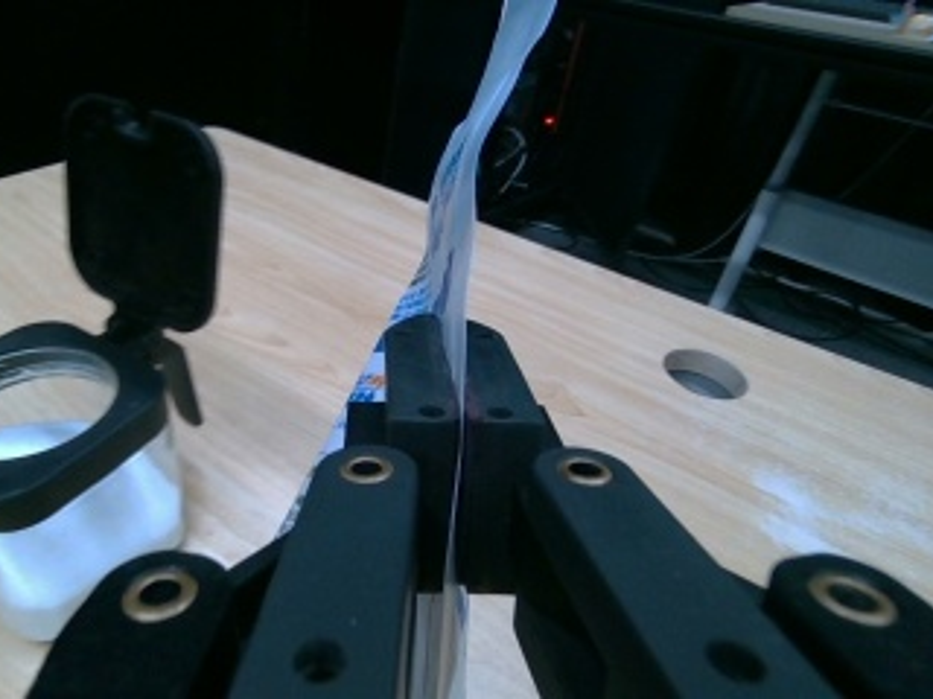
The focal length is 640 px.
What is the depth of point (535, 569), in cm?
7.3
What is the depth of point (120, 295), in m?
0.240
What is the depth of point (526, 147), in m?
1.867
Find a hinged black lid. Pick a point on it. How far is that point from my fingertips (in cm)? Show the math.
Where the fingertips would meet: at (436, 386), depth ≈ 11.2 cm
Hinged black lid: at (141, 155), depth ≈ 21.1 cm
Ahead = object depth - fingertip depth = 21.1 - 11.2 = 9.9 cm
Right of the fingertips ≈ -9.1 cm
Down from the fingertips ≈ -7.1 cm
Distance = √(ahead² + right² + down²) = √(9.9² + (-9.1)² + (-7.1)²) = 15.2 cm
